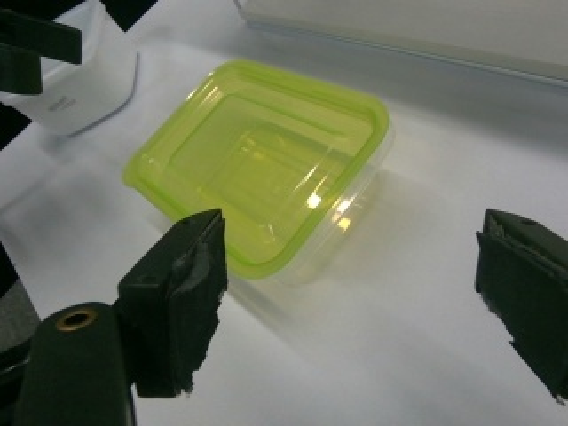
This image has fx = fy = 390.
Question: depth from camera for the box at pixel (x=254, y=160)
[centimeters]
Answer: 27.7 cm

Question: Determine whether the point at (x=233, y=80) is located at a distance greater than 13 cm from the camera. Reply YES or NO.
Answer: YES

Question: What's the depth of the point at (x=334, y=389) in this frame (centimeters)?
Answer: 18.2 cm

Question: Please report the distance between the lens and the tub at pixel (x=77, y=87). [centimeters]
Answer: 37.7 cm

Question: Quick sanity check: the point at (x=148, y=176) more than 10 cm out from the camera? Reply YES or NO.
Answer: YES

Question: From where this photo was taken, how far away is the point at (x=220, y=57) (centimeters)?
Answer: 37.2 cm

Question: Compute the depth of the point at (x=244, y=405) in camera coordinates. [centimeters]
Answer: 19.8 cm

